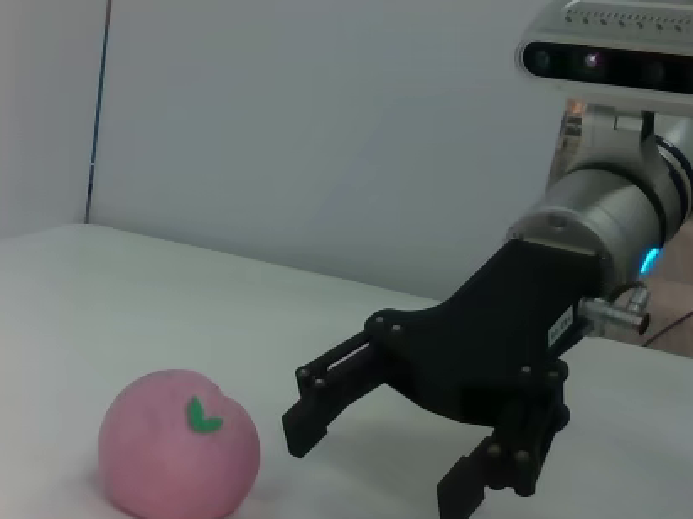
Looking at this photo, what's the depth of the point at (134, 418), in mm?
377 millimetres.
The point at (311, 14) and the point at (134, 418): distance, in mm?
487 millimetres.
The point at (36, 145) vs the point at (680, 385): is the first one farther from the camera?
Yes.
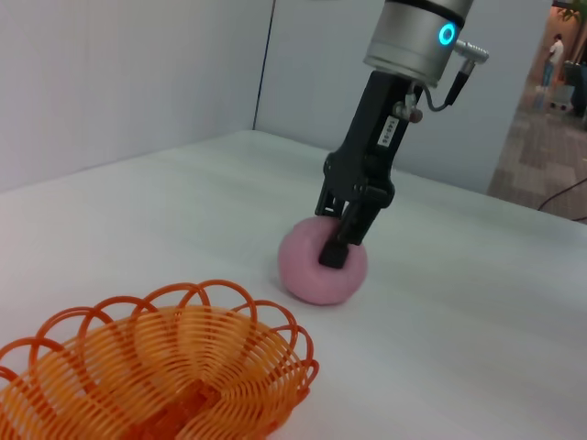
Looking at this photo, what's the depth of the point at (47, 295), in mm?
368 millimetres.
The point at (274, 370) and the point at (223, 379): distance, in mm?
27 millimetres.
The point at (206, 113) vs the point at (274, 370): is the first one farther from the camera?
Yes.
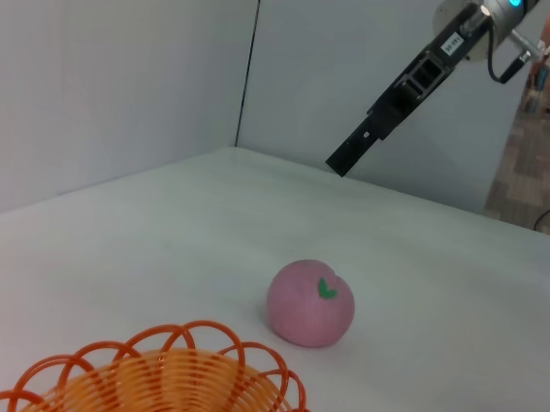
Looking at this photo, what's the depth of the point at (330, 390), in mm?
366 millimetres.
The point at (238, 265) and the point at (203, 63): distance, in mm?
337 millimetres.
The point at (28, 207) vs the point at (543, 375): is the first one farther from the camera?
Yes.
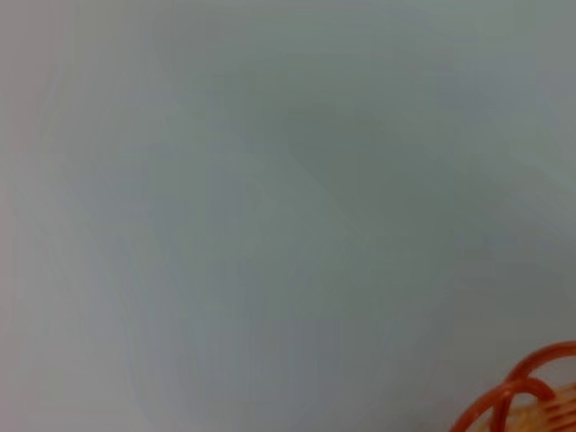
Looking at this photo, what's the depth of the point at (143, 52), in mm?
301 millimetres.
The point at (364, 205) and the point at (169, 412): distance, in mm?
93 millimetres.
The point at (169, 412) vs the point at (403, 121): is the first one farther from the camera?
No.
